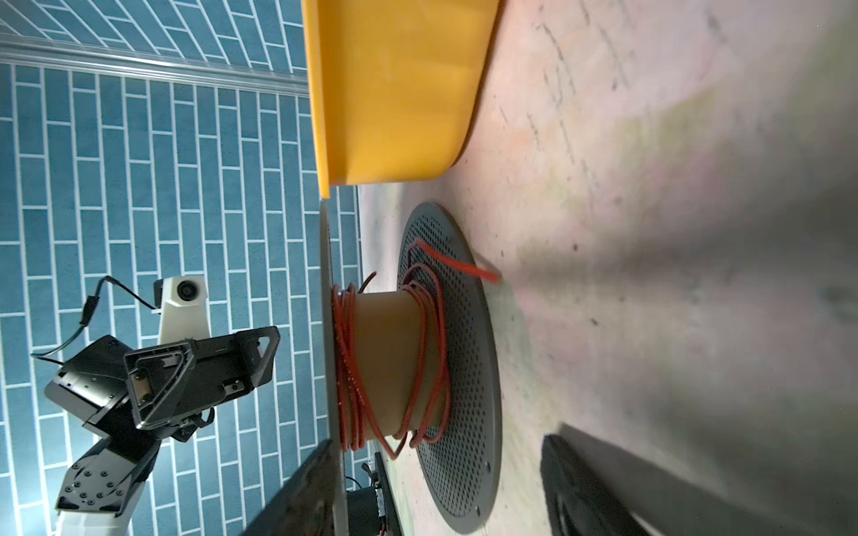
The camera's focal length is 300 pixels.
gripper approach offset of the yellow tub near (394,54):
55 mm.
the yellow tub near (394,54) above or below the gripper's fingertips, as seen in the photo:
Above.
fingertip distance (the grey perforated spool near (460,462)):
83 mm.
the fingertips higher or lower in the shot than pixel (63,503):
Higher.
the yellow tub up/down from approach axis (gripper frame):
104 mm up.
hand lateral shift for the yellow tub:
12 mm to the left.
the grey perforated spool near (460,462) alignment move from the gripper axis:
15 mm to the right, 69 mm down.
